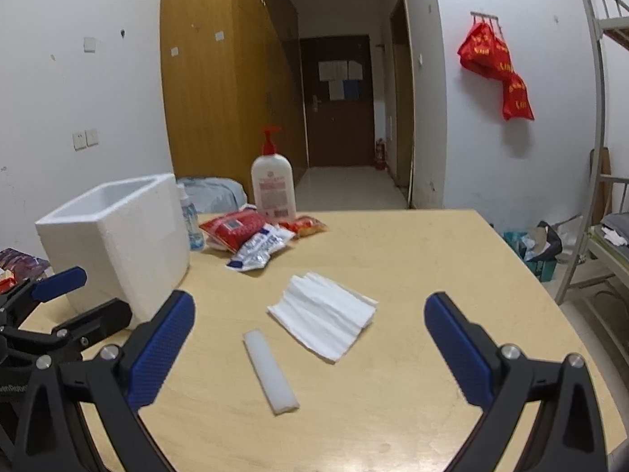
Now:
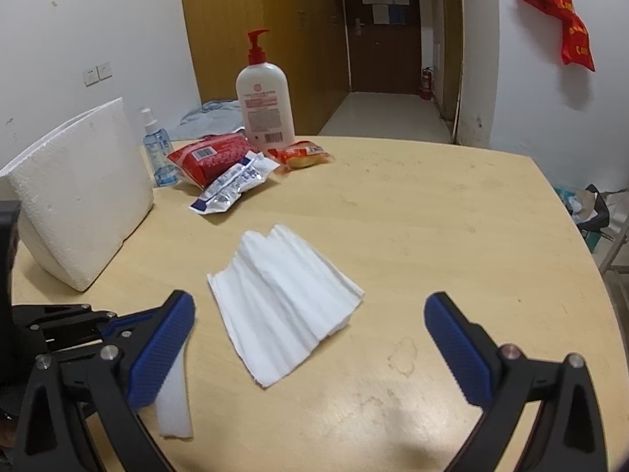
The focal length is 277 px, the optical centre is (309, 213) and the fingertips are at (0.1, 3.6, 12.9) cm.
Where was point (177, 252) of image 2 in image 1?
[230, 297]
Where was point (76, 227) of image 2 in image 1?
[143, 276]
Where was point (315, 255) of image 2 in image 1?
[339, 287]
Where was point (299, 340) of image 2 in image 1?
[348, 333]
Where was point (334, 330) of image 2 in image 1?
[366, 324]
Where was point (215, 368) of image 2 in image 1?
[295, 362]
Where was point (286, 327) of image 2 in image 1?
[336, 328]
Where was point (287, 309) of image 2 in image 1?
[335, 317]
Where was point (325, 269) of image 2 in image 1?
[349, 294]
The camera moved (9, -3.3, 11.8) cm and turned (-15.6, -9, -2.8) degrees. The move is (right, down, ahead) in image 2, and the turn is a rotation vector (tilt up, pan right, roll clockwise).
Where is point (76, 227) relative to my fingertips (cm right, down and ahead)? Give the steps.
In image 1: (143, 276)
Lens distortion: too large to triangulate
Depth by eye: about 21.8 cm
Right of the camera: about -25.0 cm
Down from the camera: about 1.5 cm
Offset = (right, down, depth) - fingertips = (-25.0, 1.5, 21.8) - (0.1, 3.6, 12.9) = (-25.1, -2.1, 8.9) cm
Between the fingers? no
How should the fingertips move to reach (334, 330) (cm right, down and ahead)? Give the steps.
In image 1: (366, 324)
Lens distortion: small
Without the rotation = (366, 324) rotated by (15.6, 9, 2.8) degrees = (404, 250)
Shift in y = 250 - 330 = -80 px
Pixels from centre = 250 - 213 = 37 px
Depth = (focal length * move down - pixels from centre * move ahead) / shift = (277 * (-3.3) - 37 * 11.8) / (-80) = (-914.1 - 436.6) / (-80) = -1350.7 / (-80) = 16.9 cm
Right of the camera: about 1.7 cm
Down from the camera: about 7.6 cm
Offset = (right, down, depth) - fingertips = (1.7, 7.6, 16.9) - (0.1, 3.6, 12.9) = (1.6, 4.0, 4.0) cm
Between the fingers? no
